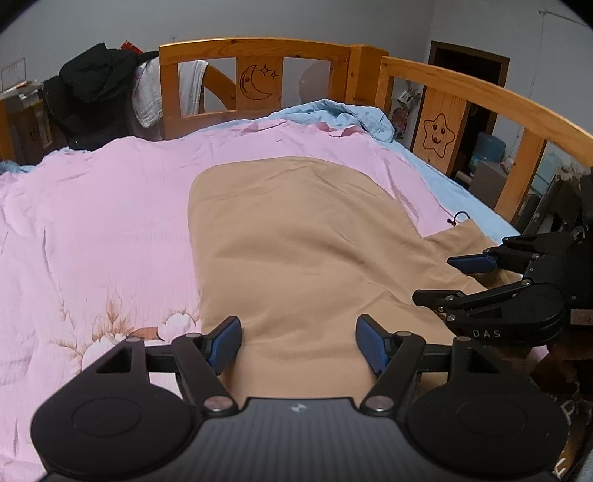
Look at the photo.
Pixel (163, 369) has a depth from the camera of 8.7 centimetres.
Of pixel (199, 246) and pixel (294, 367), nearest the camera position is pixel (294, 367).
Pixel (323, 93) appears at a camera distance of 206.1 centimetres.
The z-distance from the camera to pixel (233, 293) is 17.5 centimetres.
Seen from the camera, pixel (425, 169) lies at a depth of 53.2 centimetres.
From the lens, pixel (168, 149) is about 47.9 centimetres away.
The distance separating pixel (199, 246) and pixel (294, 367) is roughly 13.1 centimetres.
